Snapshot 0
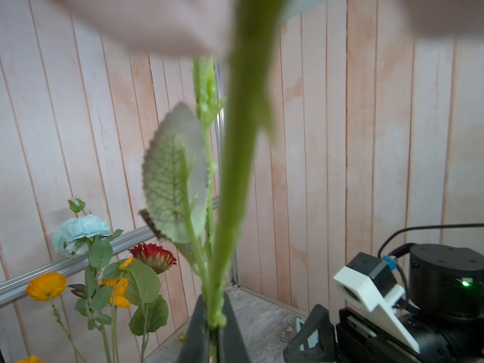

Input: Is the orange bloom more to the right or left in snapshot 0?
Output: left
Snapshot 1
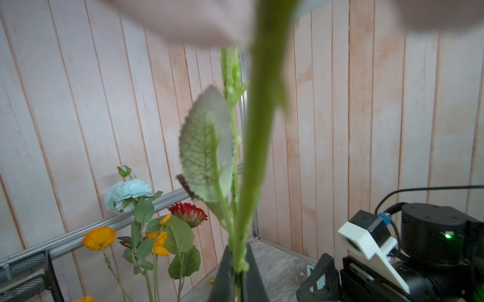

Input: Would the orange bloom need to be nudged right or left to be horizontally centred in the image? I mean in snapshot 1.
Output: right
